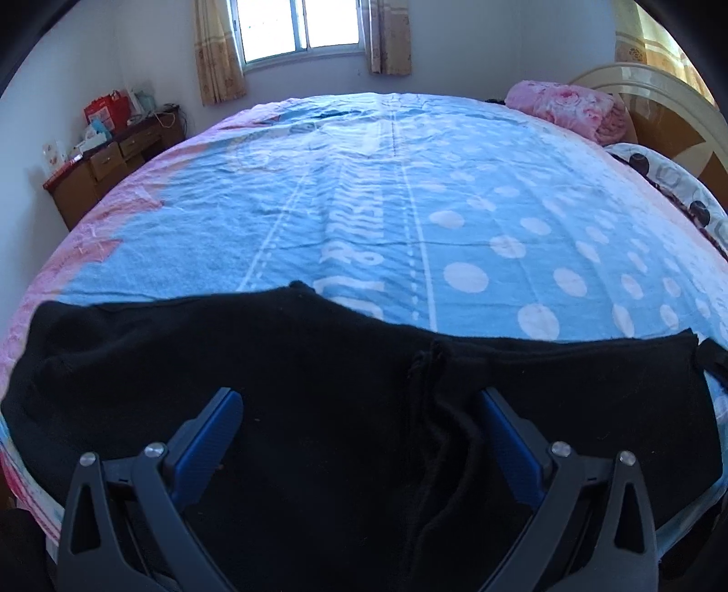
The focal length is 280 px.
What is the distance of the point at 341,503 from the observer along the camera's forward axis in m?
0.09

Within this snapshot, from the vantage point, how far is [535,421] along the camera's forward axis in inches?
3.73

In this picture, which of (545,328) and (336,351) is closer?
(336,351)

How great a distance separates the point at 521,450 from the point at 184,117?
273.6cm

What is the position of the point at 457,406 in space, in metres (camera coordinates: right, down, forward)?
(0.039, 0.036, 0.098)

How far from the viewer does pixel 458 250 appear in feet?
0.64

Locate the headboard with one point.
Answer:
[659,105]

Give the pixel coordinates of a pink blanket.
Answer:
(568, 109)

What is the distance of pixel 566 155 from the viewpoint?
40.3cm

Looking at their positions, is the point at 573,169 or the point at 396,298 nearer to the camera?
the point at 396,298

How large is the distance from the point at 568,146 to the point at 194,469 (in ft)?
2.84

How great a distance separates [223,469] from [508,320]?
170mm

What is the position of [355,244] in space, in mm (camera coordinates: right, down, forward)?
(0, -50, 205)

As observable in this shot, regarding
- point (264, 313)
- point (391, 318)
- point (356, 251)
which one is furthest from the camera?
point (356, 251)

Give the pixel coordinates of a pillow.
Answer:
(673, 181)

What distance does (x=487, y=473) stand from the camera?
0.09 metres

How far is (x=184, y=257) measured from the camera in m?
0.21

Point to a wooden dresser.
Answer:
[108,159]

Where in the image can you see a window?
(300, 27)

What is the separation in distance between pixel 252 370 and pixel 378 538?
90mm

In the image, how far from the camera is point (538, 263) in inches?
7.12

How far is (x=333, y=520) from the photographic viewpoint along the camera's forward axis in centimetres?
8.5
